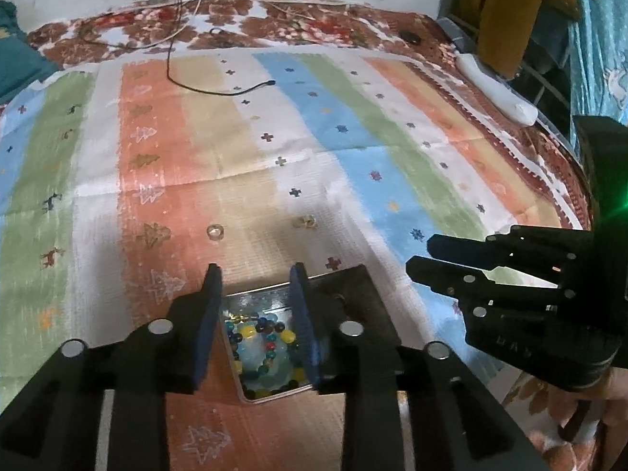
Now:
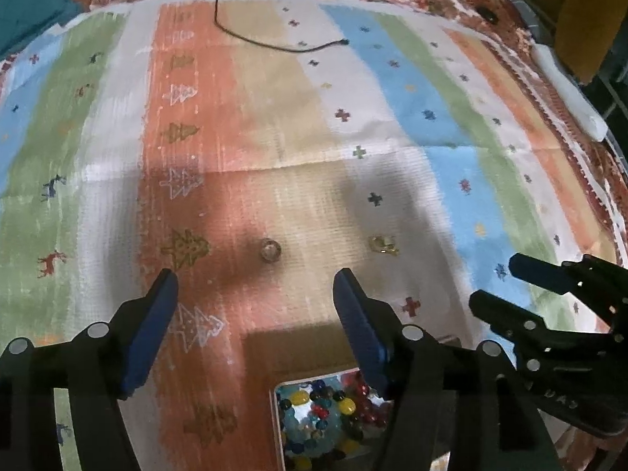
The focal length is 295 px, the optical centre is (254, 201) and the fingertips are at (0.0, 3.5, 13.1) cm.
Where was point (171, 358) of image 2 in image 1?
[146, 310]
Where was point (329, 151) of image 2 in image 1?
[257, 163]
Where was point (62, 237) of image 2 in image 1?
[60, 237]
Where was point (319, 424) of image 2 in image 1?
[269, 354]
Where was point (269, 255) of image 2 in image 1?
[215, 235]
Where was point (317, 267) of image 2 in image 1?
[252, 241]
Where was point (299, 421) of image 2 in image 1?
[250, 351]
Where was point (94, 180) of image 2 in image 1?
[83, 196]
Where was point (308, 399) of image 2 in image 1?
[255, 331]
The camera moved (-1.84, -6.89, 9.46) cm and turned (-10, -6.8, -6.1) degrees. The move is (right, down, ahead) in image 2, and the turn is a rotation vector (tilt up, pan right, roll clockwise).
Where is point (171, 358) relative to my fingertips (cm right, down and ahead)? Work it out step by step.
Match in image 1: (146, 310)
Lens distortion: too large to triangulate
Depth ≈ 19.3 cm
Right of the camera ≈ -6.3 cm
Down from the camera ≈ 11.8 cm
Offset = (right, down, depth) − fingertips = (-6.3, 11.8, 19.3) − (0.0, 3.5, 13.1) = (-6.3, 8.3, 6.2) cm
Would closing now pinch that exact spot? no
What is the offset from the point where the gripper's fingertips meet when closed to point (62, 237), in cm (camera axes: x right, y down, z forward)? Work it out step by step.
Match in image 1: (60, 237)
Lens distortion: significant, but it mostly cancels in the depth
Corrected for the turn = (60, 237) rotated by (10, 6.8, 6.1) degrees = (107, 167)
Parallax in y = 167 − 237 = -70 px
Pixels from centre = 167 − 201 = -34 px
Depth = (focal length × move down − pixels from centre × move ahead) ÷ parallax = (295 × (-6.89) − (-34) × 9.46) ÷ (-70) = (-2032.55 − (-321.64)) ÷ (-70) = -1710.91 ÷ (-70) = 24.4 cm
Right of the camera ≈ -18.9 cm
Down from the camera ≈ 3.5 cm
Offset = (right, down, depth) − fingertips = (-18.9, 3.5, 24.4) − (0.0, 3.5, 13.1) = (-18.9, 0.0, 11.3) cm
Would closing now pinch that exact spot? no
